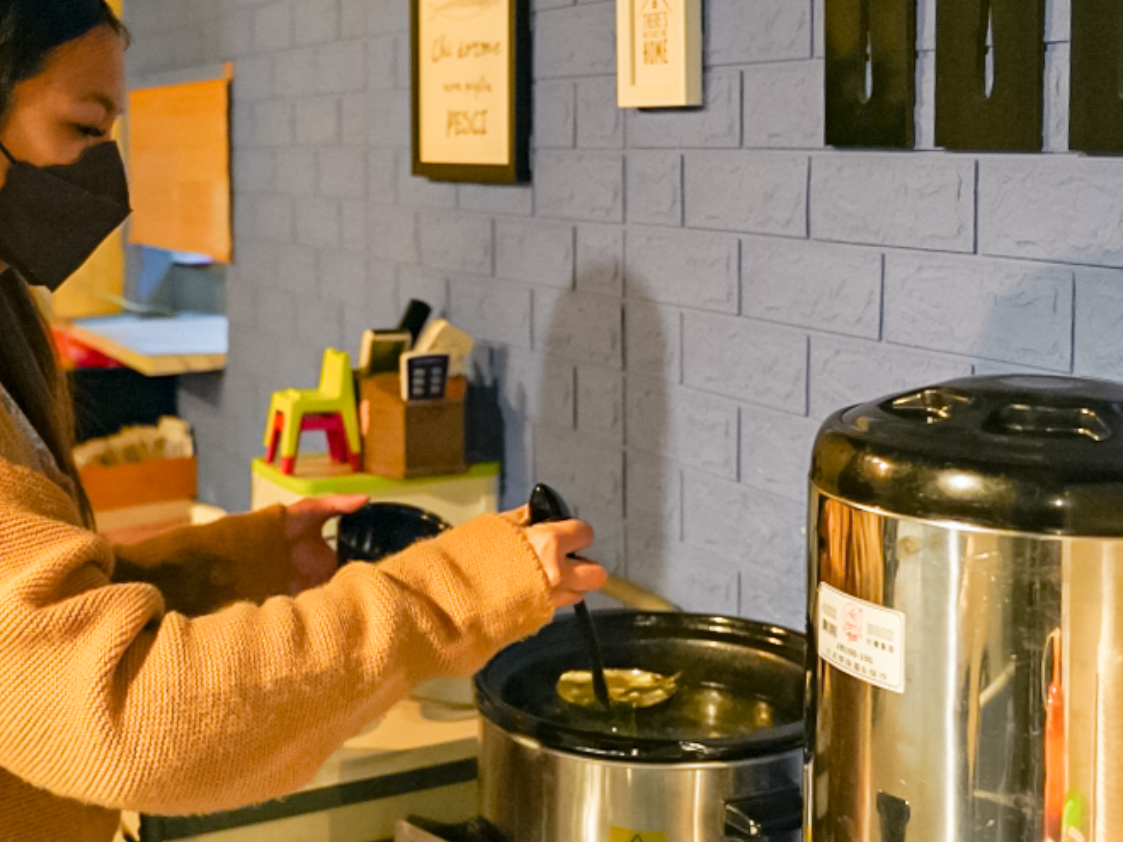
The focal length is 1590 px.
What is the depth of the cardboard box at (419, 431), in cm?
226.4
